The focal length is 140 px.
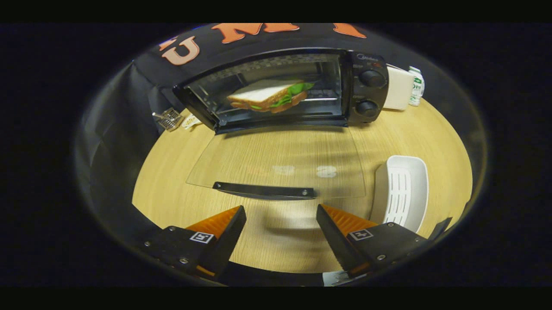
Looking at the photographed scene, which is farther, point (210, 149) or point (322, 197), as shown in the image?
point (210, 149)

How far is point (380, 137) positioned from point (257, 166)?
0.777ft

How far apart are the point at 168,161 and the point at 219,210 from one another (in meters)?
0.32

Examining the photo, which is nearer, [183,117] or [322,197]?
[322,197]

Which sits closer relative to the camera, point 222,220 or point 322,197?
point 222,220

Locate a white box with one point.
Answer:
(399, 88)

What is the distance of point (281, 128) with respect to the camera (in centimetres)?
28.4

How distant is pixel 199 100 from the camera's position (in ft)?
0.73

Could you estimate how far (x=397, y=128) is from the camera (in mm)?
209

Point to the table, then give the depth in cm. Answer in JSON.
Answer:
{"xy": [297, 250], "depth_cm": 15.6}

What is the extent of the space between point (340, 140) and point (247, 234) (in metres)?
0.24

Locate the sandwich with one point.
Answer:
(268,95)

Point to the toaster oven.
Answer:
(284, 88)

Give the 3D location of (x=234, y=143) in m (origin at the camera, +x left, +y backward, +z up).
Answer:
(0.100, -0.298, 0.044)

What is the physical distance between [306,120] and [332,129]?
5.6cm

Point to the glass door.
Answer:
(276,165)

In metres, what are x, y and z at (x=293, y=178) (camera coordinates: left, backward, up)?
(-0.022, -0.217, -0.032)

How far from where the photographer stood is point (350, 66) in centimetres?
11.4

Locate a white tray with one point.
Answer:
(402, 191)

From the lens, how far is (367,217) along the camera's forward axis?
15.2 cm

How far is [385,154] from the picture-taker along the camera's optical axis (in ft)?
0.63

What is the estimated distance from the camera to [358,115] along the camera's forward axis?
0.624 feet

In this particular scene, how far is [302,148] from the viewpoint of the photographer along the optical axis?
0.24 m
